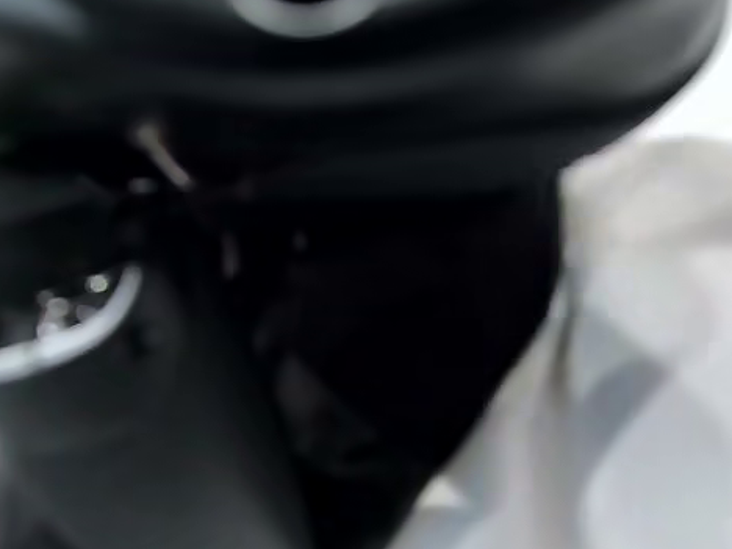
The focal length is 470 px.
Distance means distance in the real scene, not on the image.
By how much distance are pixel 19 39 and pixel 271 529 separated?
2.91 inches

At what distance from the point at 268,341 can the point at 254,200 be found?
1.19 inches

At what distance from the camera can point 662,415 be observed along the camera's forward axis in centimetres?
11.1

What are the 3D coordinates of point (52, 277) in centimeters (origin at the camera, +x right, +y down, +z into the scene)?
(-4.0, 0.0, 5.8)

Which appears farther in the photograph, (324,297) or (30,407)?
(324,297)

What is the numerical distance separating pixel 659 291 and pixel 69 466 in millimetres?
137

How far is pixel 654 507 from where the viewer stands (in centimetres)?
10.2

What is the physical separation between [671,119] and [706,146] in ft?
0.061

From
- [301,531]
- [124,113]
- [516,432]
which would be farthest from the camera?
[516,432]

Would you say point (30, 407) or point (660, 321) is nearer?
point (30, 407)

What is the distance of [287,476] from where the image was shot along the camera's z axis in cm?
7.8

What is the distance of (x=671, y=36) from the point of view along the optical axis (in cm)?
5.7

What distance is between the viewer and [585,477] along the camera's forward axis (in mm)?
106

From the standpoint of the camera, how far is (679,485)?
103mm

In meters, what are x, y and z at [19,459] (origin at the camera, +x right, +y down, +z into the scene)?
(-0.046, 0.025, 0.058)

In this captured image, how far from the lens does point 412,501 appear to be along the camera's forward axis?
0.324ft

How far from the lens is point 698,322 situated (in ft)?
0.399

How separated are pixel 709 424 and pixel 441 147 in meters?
0.094

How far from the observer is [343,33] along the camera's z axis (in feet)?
0.154

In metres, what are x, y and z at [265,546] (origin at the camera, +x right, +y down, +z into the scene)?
(-0.017, 0.046, 0.075)

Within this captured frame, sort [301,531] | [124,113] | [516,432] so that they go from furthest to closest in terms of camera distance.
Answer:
1. [516,432]
2. [301,531]
3. [124,113]
